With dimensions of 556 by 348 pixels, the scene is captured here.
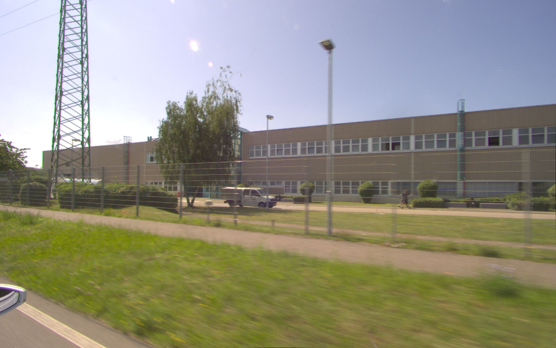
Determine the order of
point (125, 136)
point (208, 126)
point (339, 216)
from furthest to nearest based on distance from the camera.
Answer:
point (125, 136), point (208, 126), point (339, 216)

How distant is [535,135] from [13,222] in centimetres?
4157

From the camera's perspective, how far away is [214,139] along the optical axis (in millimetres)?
25898

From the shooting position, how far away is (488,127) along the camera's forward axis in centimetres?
3140

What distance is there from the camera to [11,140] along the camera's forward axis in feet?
95.2

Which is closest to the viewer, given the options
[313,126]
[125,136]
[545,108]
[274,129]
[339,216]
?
[339,216]

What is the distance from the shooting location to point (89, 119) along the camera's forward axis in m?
31.6

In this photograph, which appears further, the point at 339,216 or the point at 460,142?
the point at 460,142

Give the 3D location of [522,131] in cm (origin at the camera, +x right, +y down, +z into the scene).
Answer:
(2594, -488, 3016)

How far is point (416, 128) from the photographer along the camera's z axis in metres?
34.6

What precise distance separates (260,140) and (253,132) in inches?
73.2

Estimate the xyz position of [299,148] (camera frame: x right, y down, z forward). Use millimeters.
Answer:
(3030, -4333, 41415)

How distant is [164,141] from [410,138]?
1106 inches

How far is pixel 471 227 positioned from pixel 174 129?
2079 cm

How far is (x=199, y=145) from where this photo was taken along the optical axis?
22.7 meters

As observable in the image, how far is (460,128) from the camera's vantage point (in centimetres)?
3233

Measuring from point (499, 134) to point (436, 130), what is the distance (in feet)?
19.9

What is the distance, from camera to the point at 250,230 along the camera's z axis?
871cm

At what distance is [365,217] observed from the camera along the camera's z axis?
54.9 ft

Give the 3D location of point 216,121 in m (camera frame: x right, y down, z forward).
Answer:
(-5.18, -4.67, 23.71)

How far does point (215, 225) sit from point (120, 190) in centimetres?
1078

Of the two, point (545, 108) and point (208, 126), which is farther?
point (545, 108)
